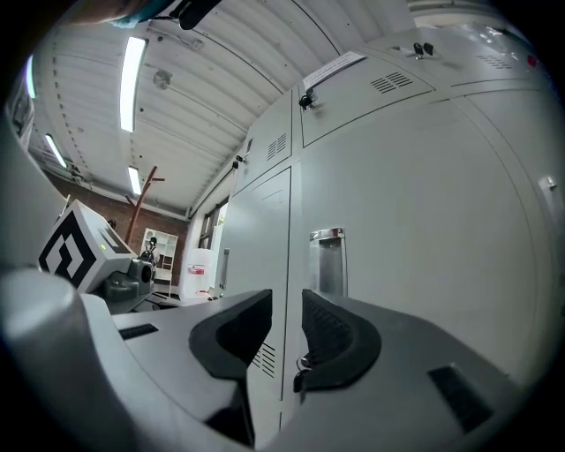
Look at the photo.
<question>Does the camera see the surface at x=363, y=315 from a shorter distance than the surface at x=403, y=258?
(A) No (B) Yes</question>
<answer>B</answer>
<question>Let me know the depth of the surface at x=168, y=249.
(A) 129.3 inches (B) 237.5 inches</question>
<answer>A</answer>
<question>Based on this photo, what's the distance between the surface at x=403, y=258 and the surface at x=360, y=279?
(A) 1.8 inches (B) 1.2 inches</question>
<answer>A</answer>
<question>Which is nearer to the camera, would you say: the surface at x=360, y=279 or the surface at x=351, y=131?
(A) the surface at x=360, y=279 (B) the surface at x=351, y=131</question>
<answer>A</answer>
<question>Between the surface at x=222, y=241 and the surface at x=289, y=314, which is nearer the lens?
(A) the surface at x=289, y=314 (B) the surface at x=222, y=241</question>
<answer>A</answer>
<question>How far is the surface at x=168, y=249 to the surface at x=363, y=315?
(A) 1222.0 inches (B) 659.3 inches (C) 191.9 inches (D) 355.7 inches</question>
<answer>C</answer>
